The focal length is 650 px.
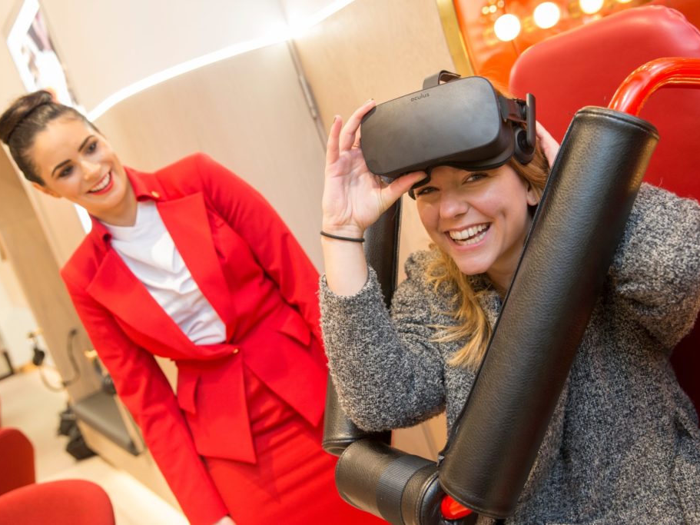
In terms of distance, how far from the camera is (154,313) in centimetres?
148

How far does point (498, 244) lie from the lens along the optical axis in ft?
3.11

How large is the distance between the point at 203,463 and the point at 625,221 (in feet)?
3.90

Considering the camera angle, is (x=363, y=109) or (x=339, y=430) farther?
(x=339, y=430)

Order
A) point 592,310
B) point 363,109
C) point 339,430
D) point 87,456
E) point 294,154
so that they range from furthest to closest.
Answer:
1. point 87,456
2. point 294,154
3. point 339,430
4. point 363,109
5. point 592,310

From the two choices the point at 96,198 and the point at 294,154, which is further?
the point at 294,154

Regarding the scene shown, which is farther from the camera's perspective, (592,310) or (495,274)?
(495,274)

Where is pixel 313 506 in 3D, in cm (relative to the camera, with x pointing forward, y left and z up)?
(155, 9, -58)

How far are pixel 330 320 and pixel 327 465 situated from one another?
0.72 meters

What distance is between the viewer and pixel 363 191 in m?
0.98

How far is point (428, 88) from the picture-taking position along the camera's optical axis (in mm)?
810

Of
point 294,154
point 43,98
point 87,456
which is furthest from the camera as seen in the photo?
point 87,456

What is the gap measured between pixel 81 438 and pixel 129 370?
3.52 m

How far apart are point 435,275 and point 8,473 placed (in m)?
2.13

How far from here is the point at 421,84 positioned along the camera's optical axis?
63.3 inches

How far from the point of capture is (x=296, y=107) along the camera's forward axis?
2135 mm

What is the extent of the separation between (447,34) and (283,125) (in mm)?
804

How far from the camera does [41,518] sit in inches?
64.8

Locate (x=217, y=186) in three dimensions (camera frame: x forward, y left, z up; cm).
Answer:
(152, 31, 18)

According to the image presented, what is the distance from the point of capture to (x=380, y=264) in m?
1.04

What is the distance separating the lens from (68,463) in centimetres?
460

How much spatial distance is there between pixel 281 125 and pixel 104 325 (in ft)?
2.99

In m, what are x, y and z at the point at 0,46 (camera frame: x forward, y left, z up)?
(3.25, 1.75, 1.08)
